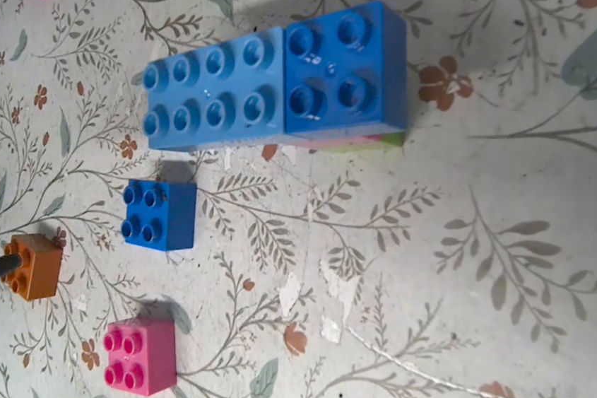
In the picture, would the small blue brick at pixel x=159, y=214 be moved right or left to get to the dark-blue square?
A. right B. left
A.
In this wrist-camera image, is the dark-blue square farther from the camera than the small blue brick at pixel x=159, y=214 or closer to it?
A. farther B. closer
B.
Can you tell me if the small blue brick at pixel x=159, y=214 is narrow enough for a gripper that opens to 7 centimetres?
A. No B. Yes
B.
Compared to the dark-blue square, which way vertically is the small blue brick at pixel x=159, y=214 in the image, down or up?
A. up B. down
B.
